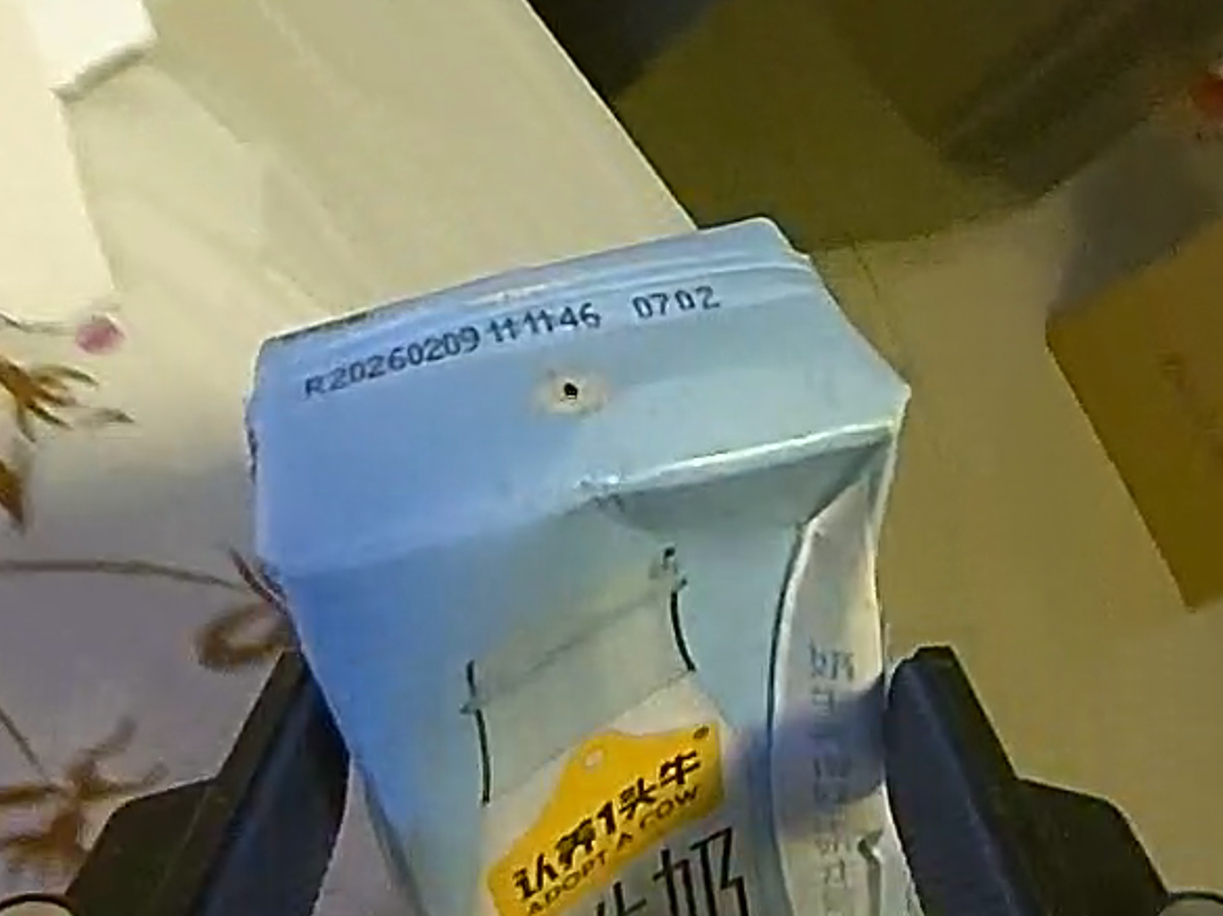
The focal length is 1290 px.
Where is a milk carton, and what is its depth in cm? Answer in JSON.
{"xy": [594, 659], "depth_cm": 10.5}
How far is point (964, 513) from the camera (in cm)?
101.3
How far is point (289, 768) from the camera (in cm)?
10.0
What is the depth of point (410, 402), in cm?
10.9
